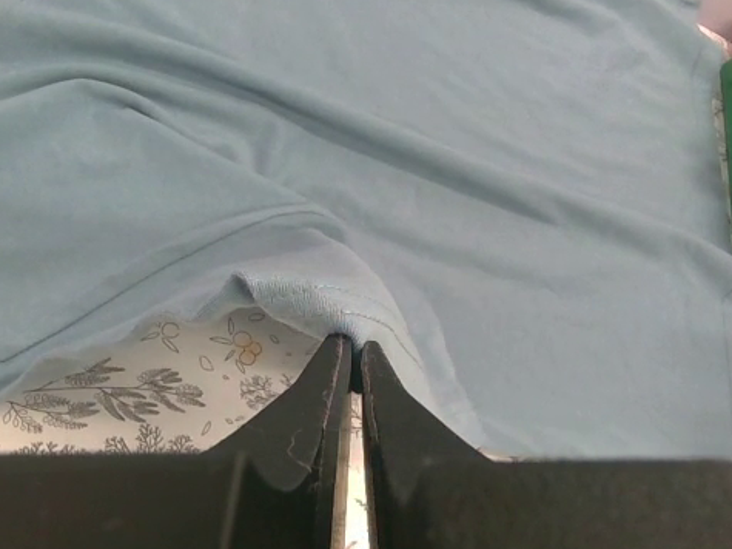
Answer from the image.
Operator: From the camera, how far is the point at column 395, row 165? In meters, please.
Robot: Close to 0.388 meters.
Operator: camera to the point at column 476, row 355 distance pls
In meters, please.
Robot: 0.377 meters, roughly.
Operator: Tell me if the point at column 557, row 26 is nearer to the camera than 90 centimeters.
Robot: Yep.
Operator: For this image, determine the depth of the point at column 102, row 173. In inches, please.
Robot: The point at column 102, row 173 sits about 11.9 inches away.
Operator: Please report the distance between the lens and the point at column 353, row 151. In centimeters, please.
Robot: Close to 37.6 centimeters.
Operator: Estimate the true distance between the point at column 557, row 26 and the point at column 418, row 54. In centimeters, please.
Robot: 15.4 centimeters
